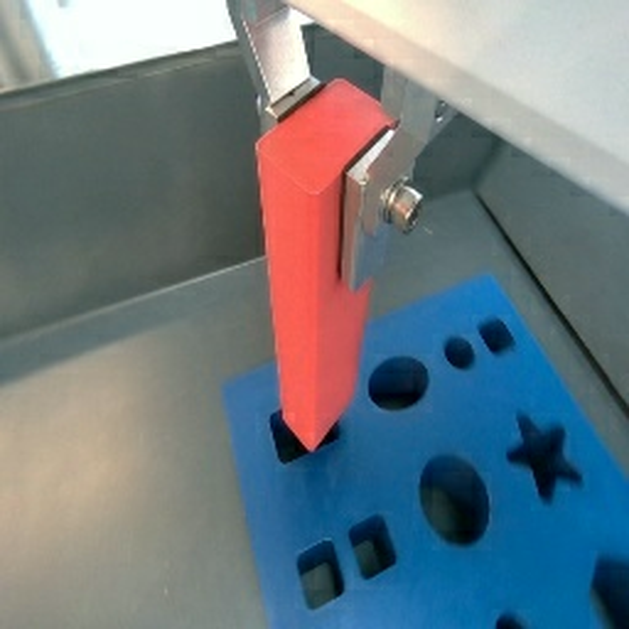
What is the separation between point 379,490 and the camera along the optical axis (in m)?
0.237

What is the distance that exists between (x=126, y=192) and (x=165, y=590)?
9.28 inches

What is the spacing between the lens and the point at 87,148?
0.299 meters

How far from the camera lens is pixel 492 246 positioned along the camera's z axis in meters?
0.400

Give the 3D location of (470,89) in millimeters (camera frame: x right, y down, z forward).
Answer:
(31, -32, 72)

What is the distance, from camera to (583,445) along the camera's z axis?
24.8 cm

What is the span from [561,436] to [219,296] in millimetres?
290

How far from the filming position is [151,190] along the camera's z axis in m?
0.331

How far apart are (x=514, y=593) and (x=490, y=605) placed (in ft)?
0.051

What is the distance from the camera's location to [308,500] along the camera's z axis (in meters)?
0.235

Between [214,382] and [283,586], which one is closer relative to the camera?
[283,586]

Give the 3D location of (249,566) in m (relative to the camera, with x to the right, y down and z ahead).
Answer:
(-0.040, 0.130, 0.262)

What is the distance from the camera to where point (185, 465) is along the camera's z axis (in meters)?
0.295

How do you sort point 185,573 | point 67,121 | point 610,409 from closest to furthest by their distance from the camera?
point 185,573, point 67,121, point 610,409

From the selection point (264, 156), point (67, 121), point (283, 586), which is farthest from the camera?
point (67, 121)

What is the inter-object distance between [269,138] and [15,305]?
33.3 centimetres

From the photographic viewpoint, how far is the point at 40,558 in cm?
26.5

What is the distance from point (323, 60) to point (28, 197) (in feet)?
0.835

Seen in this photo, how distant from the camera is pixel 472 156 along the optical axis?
16.42 inches

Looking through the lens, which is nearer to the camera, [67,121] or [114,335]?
[67,121]

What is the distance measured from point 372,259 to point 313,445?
0.106m

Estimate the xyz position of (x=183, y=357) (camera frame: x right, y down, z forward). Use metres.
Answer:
(-0.110, 0.029, 0.339)

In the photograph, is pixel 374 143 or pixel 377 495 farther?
pixel 377 495
